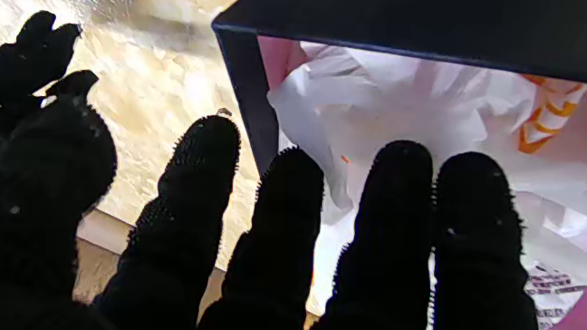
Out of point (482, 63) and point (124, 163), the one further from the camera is point (124, 163).
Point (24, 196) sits 7 cm from the camera.
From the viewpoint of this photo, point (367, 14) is 13 cm away.
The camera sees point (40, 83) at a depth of 25 cm.
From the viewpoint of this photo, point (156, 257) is 12 cm away.
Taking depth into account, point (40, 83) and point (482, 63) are 23 cm apart.
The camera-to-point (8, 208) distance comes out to 7 cm.
